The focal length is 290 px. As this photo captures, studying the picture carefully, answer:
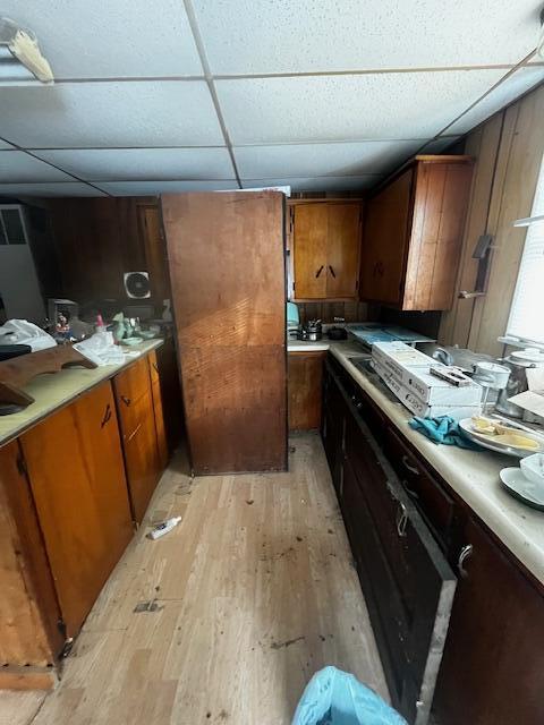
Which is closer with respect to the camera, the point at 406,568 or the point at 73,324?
the point at 406,568

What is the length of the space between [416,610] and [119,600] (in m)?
1.27

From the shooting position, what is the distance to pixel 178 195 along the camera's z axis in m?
1.64

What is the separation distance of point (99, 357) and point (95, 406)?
14.2 inches

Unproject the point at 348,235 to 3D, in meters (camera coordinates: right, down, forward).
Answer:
(0.65, -1.08, 2.41)

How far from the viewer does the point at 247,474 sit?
7.02 ft

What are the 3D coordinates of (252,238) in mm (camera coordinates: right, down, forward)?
(-119, -744, 1710)

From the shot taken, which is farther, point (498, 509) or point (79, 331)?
point (79, 331)

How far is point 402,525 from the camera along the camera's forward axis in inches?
33.1

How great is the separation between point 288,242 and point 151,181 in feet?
3.75

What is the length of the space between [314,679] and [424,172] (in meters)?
2.22

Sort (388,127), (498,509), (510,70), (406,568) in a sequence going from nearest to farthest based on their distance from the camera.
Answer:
(498,509), (406,568), (510,70), (388,127)

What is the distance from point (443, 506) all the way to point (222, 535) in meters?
1.27

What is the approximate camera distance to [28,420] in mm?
879

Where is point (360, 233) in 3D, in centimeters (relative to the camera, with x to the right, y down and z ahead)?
(75, -108, 240)

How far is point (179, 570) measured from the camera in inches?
56.1

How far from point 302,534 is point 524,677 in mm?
1166

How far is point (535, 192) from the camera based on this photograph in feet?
3.91

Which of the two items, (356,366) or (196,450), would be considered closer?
(356,366)

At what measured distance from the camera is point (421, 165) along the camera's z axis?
1531 mm

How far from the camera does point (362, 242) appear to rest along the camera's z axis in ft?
7.91

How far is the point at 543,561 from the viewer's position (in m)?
0.50

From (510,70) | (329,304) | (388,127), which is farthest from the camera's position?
(329,304)
